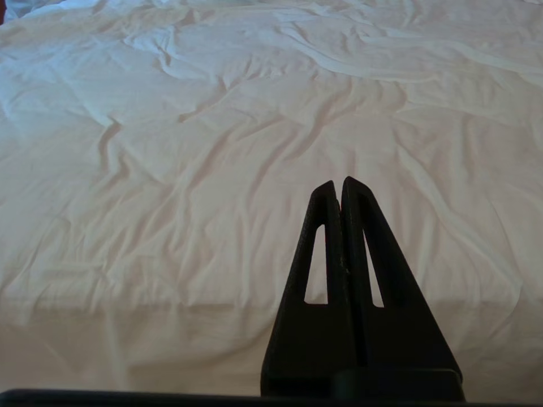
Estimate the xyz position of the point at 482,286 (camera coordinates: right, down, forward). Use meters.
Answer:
(0.204, 0.081, 0.332)

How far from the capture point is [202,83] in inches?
26.04

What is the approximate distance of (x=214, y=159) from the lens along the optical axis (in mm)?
484

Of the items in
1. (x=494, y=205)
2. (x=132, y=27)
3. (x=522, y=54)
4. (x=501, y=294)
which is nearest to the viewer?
(x=501, y=294)

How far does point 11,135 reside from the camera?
0.575m

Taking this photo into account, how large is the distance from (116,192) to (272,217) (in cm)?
19.9

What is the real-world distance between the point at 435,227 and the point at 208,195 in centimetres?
25.6

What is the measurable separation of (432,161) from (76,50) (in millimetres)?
777

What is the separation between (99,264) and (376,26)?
0.757 metres

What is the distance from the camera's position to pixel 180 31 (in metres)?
0.871

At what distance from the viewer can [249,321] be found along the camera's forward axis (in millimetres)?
367

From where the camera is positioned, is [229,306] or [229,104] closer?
[229,306]

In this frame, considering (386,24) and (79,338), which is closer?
(79,338)

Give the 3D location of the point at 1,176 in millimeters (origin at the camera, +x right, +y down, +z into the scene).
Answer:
(-348, -35, 503)

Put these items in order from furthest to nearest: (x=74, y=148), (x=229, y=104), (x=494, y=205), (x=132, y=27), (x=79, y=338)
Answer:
(x=132, y=27)
(x=229, y=104)
(x=74, y=148)
(x=79, y=338)
(x=494, y=205)

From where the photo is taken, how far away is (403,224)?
1.229ft

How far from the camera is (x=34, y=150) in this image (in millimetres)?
541

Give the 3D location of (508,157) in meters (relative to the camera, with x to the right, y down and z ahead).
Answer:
(0.298, -0.058, 0.431)

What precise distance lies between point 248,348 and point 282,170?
208mm

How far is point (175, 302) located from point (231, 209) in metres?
0.114

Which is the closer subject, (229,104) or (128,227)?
(128,227)

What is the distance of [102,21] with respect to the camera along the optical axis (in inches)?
37.86

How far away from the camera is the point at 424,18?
2.741 ft
